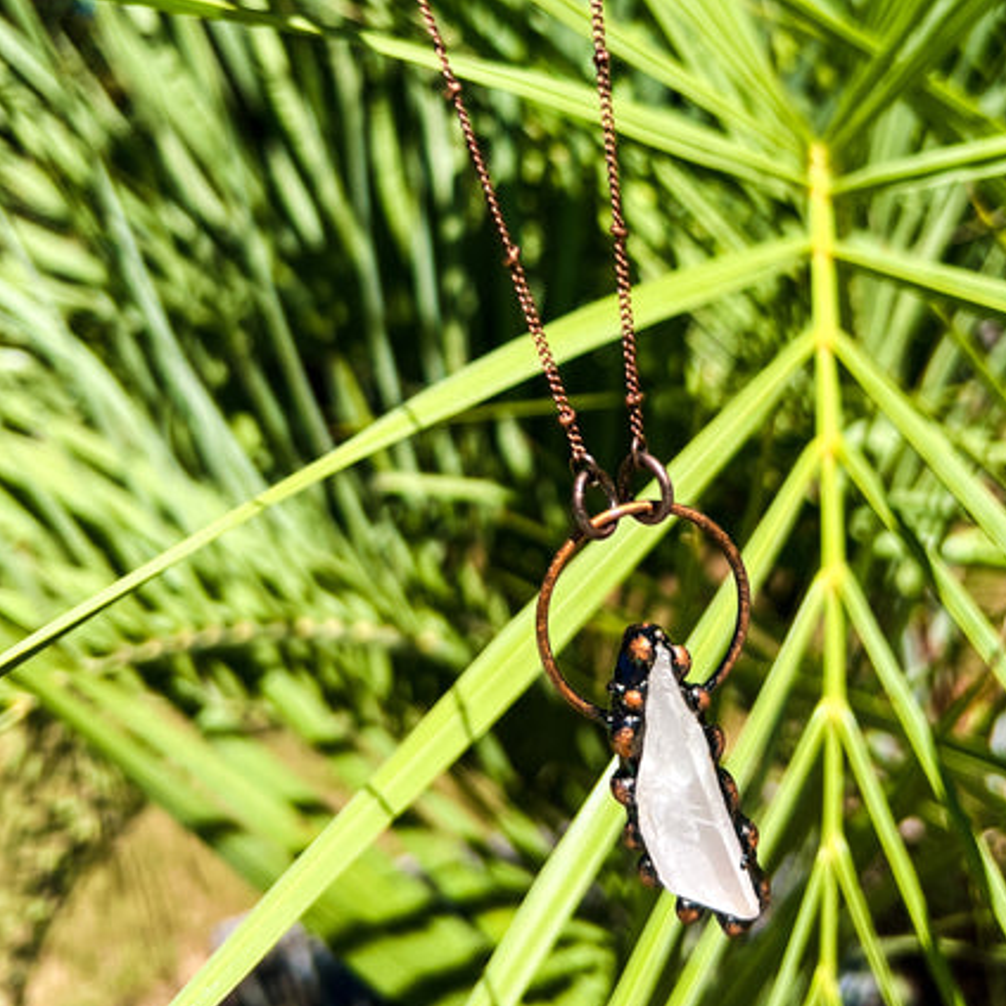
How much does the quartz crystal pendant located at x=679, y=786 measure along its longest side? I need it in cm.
I'd put the quartz crystal pendant located at x=679, y=786 at 3.7 centimetres.
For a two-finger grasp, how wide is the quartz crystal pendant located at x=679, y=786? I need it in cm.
Somewhere near 1.3 centimetres.
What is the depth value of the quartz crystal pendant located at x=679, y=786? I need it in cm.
Depth: 24.5 centimetres.
